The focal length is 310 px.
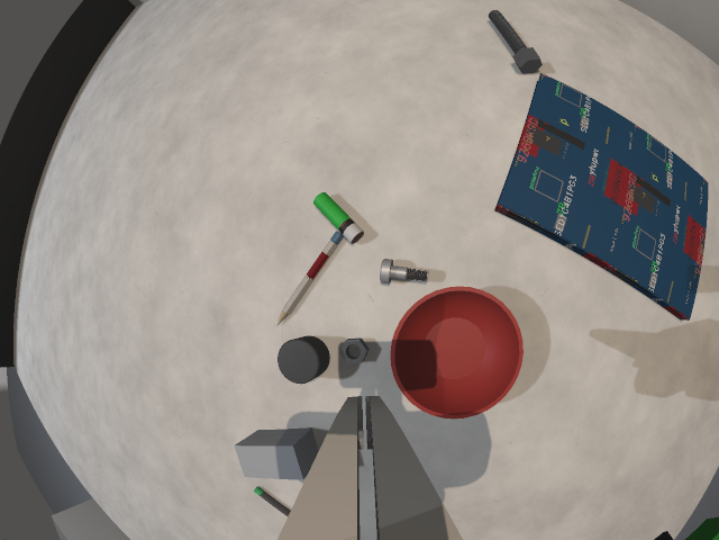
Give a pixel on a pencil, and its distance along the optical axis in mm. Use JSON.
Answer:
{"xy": [310, 275], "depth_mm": 251}

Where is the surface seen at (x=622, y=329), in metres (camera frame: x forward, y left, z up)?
(0.192, -0.229, -0.051)

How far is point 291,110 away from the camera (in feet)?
0.932

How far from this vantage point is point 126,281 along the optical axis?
317 millimetres

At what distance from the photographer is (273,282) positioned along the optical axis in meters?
0.266

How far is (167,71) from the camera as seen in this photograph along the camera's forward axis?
35.7cm

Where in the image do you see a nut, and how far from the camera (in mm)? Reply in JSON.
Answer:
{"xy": [348, 356], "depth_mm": 237}

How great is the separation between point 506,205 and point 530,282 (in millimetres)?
65

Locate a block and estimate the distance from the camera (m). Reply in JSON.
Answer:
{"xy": [278, 453], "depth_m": 0.206}

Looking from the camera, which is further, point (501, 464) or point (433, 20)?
point (433, 20)

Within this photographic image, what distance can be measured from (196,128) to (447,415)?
404 mm

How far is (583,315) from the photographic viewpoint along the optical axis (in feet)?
0.667

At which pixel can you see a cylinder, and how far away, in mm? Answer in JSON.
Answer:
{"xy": [303, 359], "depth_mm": 223}

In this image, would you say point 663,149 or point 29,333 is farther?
point 29,333

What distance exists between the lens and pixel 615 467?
0.569 ft

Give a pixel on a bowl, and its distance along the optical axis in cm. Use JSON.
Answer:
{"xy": [456, 352], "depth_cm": 22.1}

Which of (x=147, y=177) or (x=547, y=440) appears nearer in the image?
(x=547, y=440)

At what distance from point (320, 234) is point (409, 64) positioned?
0.651 feet

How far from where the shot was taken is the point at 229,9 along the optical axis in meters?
0.347

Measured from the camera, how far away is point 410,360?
0.220m

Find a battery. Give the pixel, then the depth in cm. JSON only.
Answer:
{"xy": [338, 217], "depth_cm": 24.3}

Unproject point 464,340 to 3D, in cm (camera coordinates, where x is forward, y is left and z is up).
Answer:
(22.1, -8.1, -5.4)

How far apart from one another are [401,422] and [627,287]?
0.757ft
